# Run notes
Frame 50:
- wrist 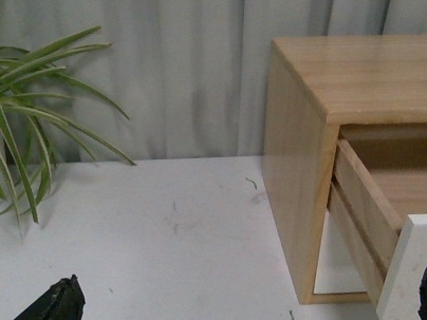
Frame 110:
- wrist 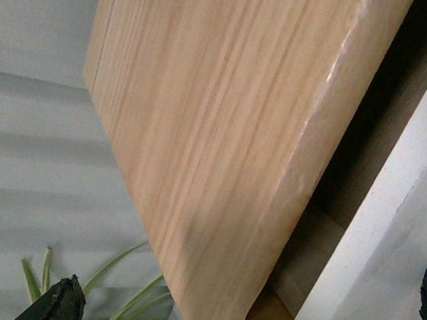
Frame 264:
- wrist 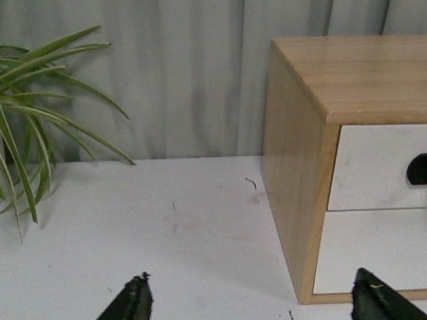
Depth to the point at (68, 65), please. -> approximately 60.1 cm
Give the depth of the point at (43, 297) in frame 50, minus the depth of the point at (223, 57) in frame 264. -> -53.9 cm
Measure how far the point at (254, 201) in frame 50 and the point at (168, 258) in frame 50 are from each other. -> approximately 16.3 cm
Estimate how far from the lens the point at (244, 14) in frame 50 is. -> approximately 59.1 cm
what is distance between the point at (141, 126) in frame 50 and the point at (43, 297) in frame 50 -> approximately 60.0 cm
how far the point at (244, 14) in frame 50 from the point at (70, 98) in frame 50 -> approximately 28.0 cm
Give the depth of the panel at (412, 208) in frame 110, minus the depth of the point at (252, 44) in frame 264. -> -51.7 cm
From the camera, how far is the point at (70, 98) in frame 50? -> approximately 62.7 cm
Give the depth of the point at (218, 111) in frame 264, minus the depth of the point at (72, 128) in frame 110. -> 25.2 cm
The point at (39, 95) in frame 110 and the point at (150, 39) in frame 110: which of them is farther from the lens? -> the point at (39, 95) in frame 110
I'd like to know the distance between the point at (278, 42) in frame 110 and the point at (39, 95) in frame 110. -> approximately 33.7 cm
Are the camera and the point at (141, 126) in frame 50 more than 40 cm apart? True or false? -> true
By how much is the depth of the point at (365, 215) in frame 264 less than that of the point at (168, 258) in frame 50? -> 12.3 cm
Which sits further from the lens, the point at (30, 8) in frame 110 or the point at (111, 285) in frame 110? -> the point at (111, 285) in frame 110
